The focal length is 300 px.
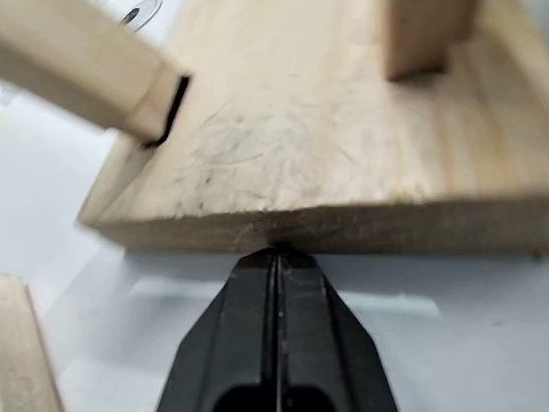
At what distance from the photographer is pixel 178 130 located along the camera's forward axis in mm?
118

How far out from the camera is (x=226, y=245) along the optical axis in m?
0.103

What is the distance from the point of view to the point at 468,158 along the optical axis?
6.3cm

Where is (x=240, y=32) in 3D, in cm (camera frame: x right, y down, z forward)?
(-1.5, -7.3, 13.7)

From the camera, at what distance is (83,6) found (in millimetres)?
99

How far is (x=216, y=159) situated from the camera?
0.317 feet

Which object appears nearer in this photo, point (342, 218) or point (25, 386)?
point (342, 218)

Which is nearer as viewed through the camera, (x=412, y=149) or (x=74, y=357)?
(x=412, y=149)

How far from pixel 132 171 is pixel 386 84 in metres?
0.094

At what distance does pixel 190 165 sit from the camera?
10.3 centimetres

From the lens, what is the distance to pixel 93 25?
0.101m

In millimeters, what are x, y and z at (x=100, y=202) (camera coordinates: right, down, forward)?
(-69, -1, 120)

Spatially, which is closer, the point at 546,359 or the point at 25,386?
the point at 546,359

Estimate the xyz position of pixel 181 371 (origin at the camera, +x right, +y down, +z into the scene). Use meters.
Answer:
(-0.018, 0.031, 0.054)

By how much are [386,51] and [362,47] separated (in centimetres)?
1.5

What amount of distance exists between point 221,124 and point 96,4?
2.09 inches

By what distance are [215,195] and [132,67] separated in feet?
0.191

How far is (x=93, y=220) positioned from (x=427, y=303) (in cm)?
11.8

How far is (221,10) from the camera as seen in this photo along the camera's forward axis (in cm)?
15.5

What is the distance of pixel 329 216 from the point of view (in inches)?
2.74
